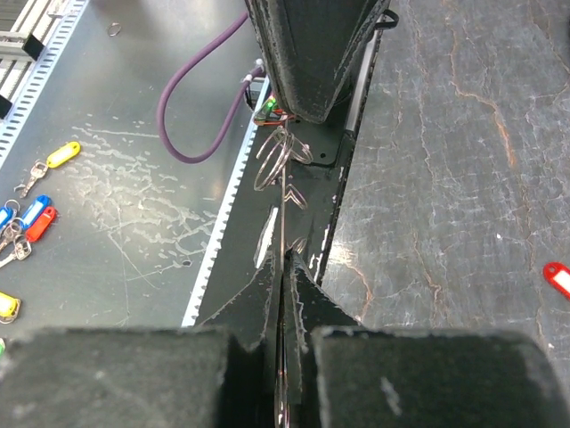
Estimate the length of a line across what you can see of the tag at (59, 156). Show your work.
True size ~ 4.9 cm
Edge pixels: (47, 165), (78, 144)
Apparent size = sqrt((78 - 47)**2 + (165 - 144)**2) = 37 px
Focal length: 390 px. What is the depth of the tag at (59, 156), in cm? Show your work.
Depth = focal length * true size / apparent size = 390 * 4.9 / 37 = 51.6 cm
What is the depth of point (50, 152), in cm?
51.8
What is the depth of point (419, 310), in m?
0.368
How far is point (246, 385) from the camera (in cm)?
4.7
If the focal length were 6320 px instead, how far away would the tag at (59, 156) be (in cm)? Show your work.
Depth = focal length * true size / apparent size = 6320 * 4.9 / 37 = 837.0 cm
